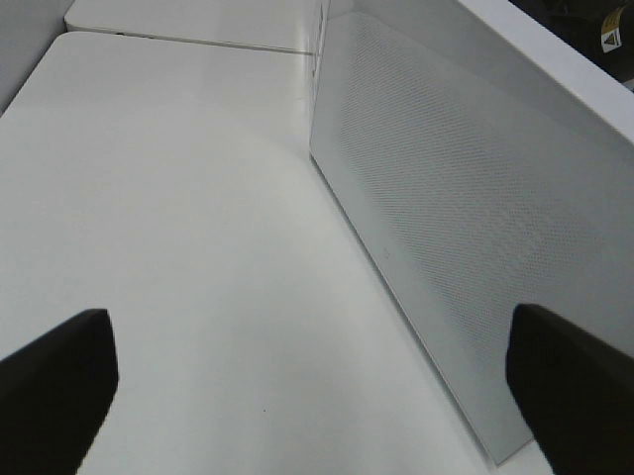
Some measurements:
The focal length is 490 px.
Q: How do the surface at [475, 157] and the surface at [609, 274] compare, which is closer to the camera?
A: The surface at [609, 274].
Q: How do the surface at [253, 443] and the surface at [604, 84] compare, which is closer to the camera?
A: The surface at [604, 84].
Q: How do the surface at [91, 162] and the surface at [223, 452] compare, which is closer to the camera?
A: The surface at [223, 452].
